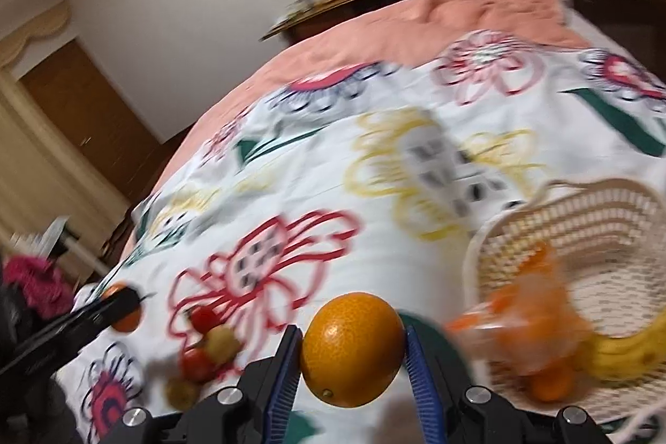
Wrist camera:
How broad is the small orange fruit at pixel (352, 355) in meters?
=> 0.035
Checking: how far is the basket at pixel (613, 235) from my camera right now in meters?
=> 0.212
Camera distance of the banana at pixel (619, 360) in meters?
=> 0.160
